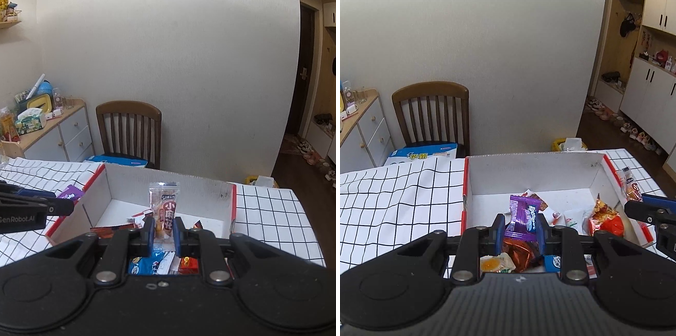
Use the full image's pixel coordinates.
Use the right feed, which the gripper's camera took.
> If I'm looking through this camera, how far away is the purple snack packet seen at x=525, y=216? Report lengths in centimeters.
About 14.9 cm.
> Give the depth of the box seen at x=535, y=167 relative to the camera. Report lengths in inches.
The box seen at x=535, y=167 sits about 14.4 in away.
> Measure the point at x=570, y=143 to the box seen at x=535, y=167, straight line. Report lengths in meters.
About 0.981 m apart.
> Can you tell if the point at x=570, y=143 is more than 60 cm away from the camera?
yep
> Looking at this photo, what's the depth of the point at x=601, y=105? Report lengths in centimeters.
242.0 cm, roughly.
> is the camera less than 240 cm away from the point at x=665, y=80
yep
